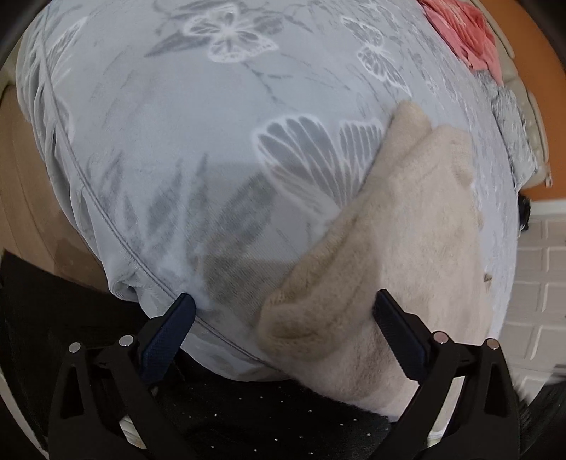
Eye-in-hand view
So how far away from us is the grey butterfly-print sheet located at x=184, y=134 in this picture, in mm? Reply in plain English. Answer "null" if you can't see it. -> Estimated at 103 millimeters.
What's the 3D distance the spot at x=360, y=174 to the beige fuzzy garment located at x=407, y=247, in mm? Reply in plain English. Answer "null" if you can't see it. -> 61 millimeters
